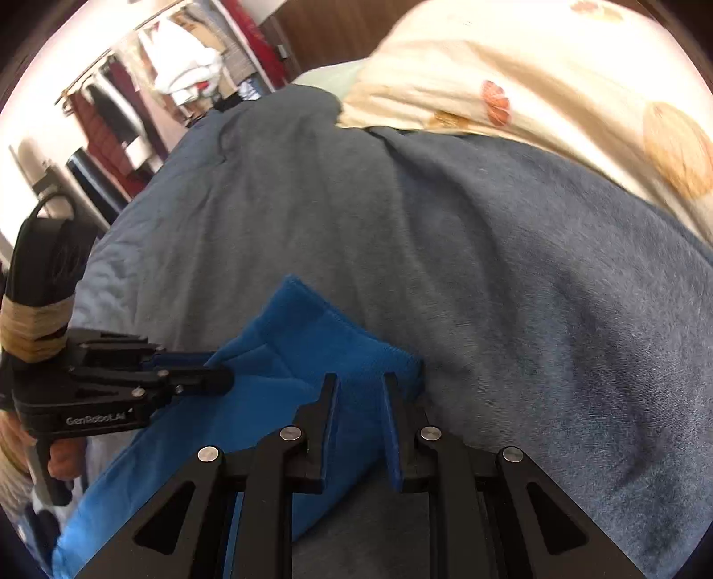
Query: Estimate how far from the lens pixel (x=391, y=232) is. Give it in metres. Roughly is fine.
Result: 0.14
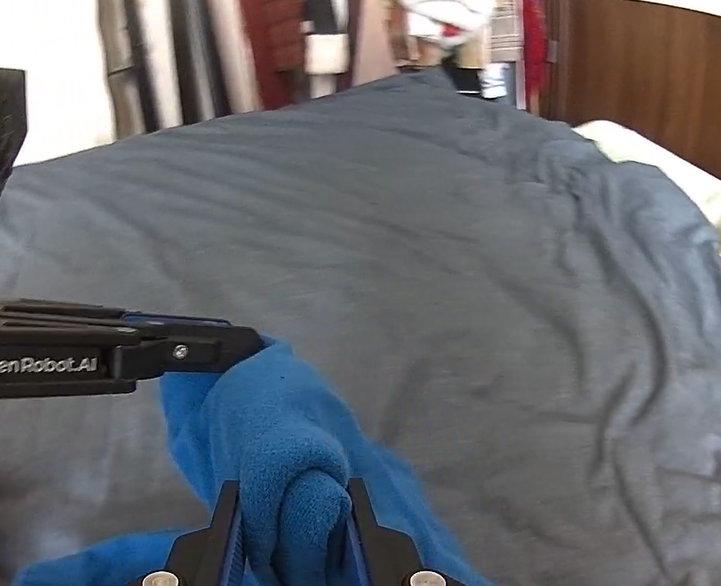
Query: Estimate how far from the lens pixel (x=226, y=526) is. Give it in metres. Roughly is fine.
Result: 0.09
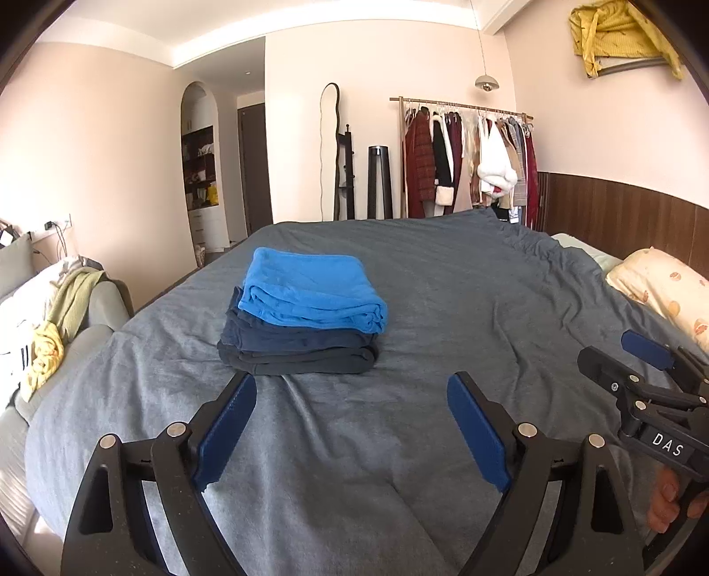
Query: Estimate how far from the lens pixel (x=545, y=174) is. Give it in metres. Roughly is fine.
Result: 1.35
